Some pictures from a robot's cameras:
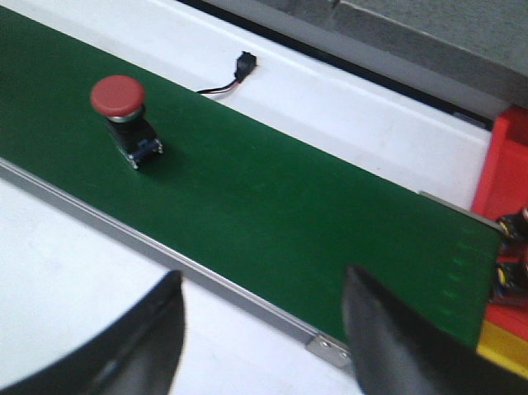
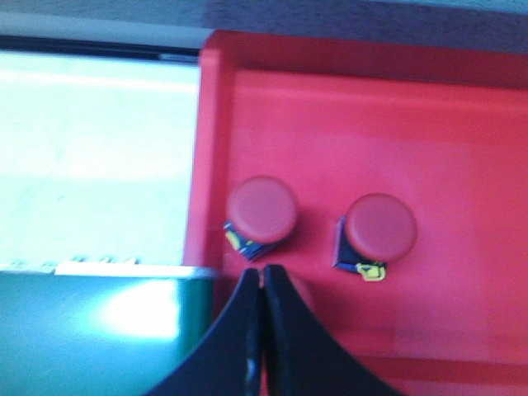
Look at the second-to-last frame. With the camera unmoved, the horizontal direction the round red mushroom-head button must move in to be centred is right.
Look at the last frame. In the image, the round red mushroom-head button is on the right.
